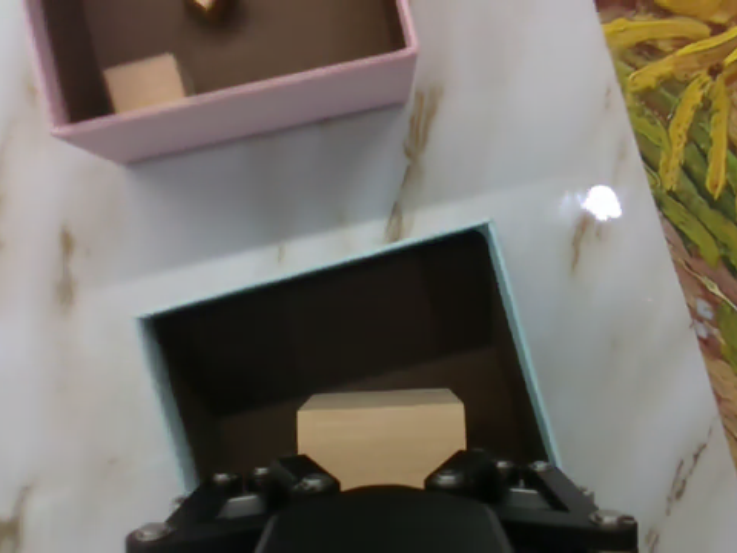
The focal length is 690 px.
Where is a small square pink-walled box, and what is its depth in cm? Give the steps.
Pixel: (269, 85)
Edges: (39, 81), (412, 81)
Apparent span = 412 - 39 = 373 px
Real span ~ 14.8 cm
Distance = focal length * real span / apparent span = 690 * 14.8 / 373 = 27.4 cm
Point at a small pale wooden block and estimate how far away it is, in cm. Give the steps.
Pixel: (146, 83)
Edges: (110, 92), (181, 74)
Apparent span = sqrt((181 - 110)**2 + (92 - 74)**2) = 73 px
Real span ~ 3.2 cm
Distance = focal length * real span / apparent span = 690 * 3.2 / 73 = 30.2 cm
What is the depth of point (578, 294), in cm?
34.2
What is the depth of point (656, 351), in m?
0.34
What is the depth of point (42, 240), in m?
0.33
